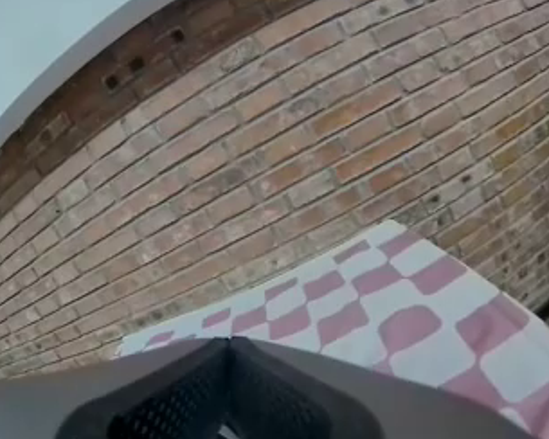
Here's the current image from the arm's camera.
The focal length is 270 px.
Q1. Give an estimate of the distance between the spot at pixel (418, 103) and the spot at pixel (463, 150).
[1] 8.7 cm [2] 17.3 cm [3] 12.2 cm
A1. 2

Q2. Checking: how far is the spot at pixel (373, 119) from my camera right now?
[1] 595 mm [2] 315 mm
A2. 1

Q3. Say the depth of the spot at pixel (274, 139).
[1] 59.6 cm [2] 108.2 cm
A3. 1

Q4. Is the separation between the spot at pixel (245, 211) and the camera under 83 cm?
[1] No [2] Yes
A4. 2

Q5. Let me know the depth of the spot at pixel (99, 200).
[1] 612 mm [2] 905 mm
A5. 1

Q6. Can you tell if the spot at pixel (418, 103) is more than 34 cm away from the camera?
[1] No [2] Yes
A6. 2

